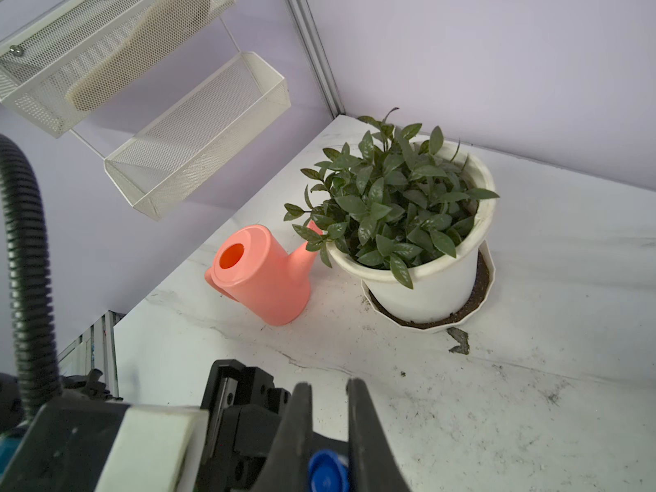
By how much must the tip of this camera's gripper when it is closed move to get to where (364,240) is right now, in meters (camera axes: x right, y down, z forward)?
(0.030, -0.053, 0.128)

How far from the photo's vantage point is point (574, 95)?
13.16 inches

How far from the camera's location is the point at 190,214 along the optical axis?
0.64 meters

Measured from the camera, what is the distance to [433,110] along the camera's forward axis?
51.1 centimetres

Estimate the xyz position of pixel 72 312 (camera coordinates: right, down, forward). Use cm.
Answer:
(-54.7, 13.3, 59.1)

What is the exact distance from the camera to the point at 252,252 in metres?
0.36

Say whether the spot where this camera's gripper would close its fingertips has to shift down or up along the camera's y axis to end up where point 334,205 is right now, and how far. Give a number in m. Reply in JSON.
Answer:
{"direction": "up", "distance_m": 0.083}

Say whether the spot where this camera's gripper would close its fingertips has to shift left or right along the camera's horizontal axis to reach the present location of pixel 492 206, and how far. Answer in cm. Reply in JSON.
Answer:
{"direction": "right", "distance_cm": 13.7}

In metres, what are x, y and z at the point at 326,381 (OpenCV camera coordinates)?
(-0.002, 0.159, 0.352)

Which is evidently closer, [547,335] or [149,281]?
[547,335]

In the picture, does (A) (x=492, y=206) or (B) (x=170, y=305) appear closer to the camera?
(A) (x=492, y=206)

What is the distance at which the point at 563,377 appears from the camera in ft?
0.87

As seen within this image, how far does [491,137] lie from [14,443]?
1.866ft

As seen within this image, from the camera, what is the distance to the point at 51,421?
0.269 feet

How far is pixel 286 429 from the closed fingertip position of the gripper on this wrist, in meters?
0.03

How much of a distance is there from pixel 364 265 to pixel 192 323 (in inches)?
15.50

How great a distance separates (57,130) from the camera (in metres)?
0.37

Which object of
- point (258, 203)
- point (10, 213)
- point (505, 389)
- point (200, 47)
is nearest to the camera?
point (10, 213)

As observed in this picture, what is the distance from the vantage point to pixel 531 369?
0.910 feet

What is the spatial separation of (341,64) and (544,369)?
0.64 m

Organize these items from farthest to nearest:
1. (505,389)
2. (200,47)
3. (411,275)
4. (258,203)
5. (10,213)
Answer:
(258,203) > (200,47) > (505,389) > (411,275) > (10,213)

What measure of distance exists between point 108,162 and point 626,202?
77.1 centimetres

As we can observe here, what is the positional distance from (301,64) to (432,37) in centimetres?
33.4

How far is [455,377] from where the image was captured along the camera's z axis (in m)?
0.30

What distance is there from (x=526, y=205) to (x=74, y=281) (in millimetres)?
821

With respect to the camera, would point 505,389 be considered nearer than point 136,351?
Yes

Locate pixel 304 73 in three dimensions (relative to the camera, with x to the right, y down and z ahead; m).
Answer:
(-0.059, -0.391, 0.657)
